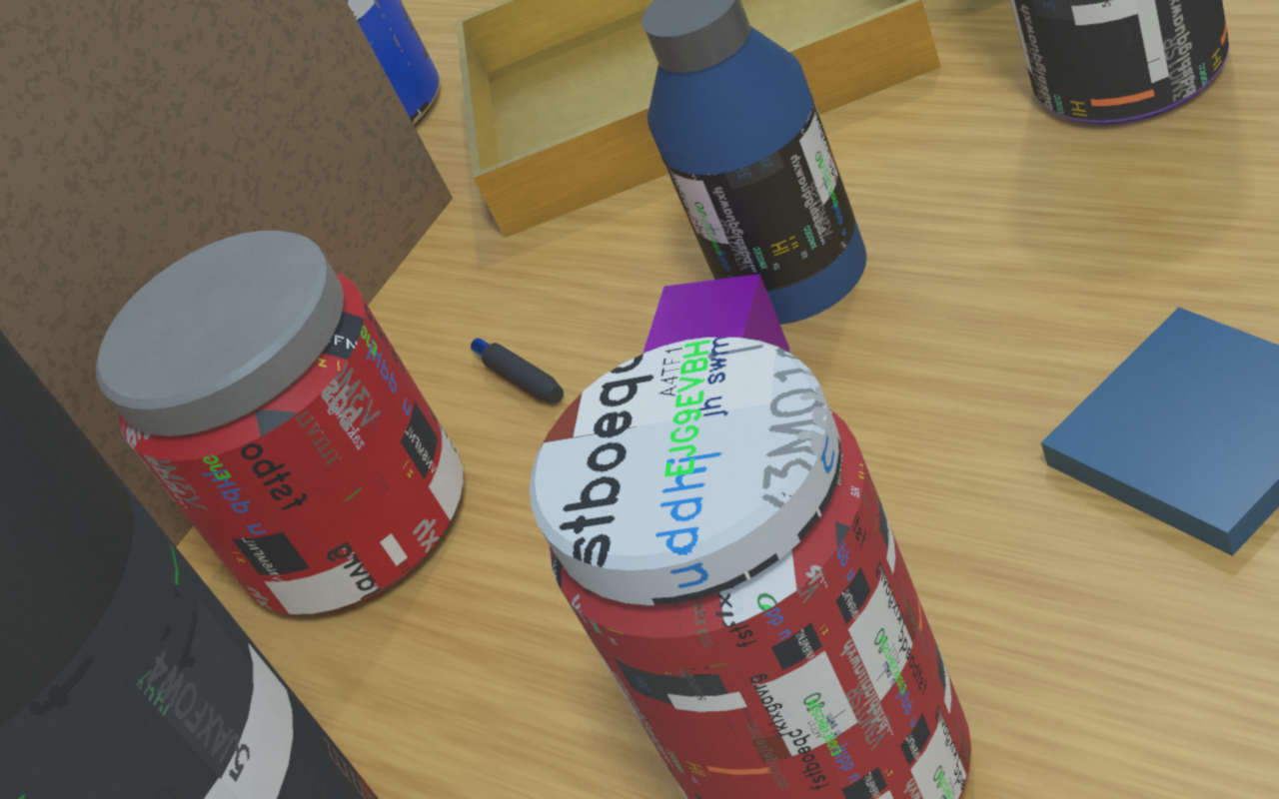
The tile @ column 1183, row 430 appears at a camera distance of 47 centimetres.
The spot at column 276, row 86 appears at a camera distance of 61 centimetres.
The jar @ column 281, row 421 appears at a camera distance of 49 centimetres.
